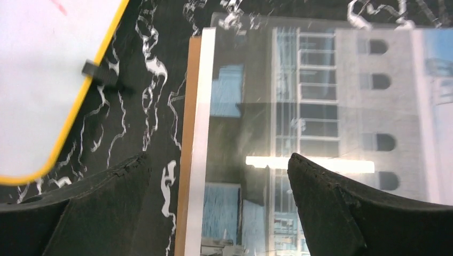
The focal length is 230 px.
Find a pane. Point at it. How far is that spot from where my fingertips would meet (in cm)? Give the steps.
Where the fingertips would meet: pixel (218, 157), depth ≈ 14.9 cm
Pane: pixel (313, 93), depth ≈ 22.7 cm
Forward = object depth - fingertip depth = 22.7 - 14.9 = 7.8 cm
Right of the fingertips ≈ 9.3 cm
Down from the fingertips ≈ -5.4 cm
Straight-line distance = √(forward² + right² + down²) = √(7.8² + 9.3² + (-5.4)²) = 13.3 cm
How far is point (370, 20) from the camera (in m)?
0.239
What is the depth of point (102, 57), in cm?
25.6
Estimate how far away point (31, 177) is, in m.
0.205
